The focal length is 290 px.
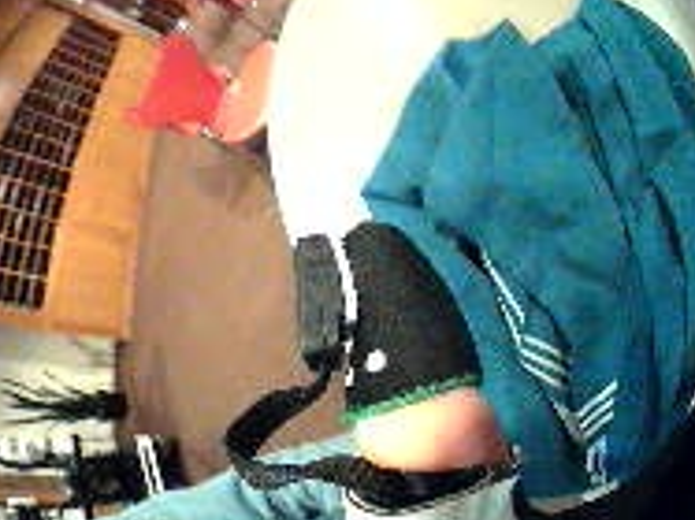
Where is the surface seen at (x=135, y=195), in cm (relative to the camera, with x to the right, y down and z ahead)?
(-201.6, -59.0, 222.0)

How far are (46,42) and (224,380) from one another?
12.349 ft

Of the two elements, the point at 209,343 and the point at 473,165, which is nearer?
the point at 473,165

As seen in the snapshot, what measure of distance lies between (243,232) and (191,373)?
91.2 centimetres

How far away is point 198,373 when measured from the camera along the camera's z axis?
145.5 cm

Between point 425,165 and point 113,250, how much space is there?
9.069ft

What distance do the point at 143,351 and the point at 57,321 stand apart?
79.5 cm

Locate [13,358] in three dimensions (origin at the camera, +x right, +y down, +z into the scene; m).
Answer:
(-2.656, 1.065, 1.310)

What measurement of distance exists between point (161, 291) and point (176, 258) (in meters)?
0.31

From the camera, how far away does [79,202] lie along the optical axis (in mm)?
1753

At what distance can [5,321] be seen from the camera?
3.848ft

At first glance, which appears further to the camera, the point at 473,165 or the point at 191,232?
the point at 191,232

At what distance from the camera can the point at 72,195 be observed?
5.553 feet

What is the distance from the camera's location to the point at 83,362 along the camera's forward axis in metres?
1.88

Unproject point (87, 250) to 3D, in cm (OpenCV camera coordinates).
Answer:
(-217.8, 1.2, 180.2)

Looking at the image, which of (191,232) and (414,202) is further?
(191,232)

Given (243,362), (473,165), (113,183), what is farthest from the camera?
(113,183)

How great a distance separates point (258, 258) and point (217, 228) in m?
0.42

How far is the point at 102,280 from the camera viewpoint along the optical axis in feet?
6.25

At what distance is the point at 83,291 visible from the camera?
69.11 inches

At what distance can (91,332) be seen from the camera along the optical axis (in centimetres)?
177.9

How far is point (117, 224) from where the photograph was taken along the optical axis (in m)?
2.05

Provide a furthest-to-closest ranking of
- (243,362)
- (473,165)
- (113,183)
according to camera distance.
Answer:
(113,183) > (243,362) > (473,165)
